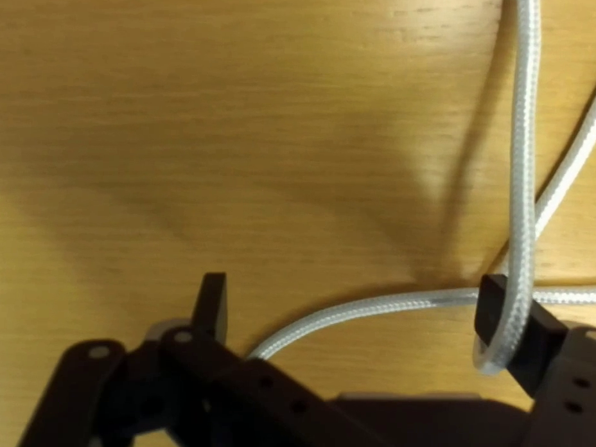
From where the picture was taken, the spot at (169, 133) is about 7.1 inches away.
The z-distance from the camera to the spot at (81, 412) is 3.4 inches.
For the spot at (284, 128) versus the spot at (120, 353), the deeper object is the spot at (284, 128).
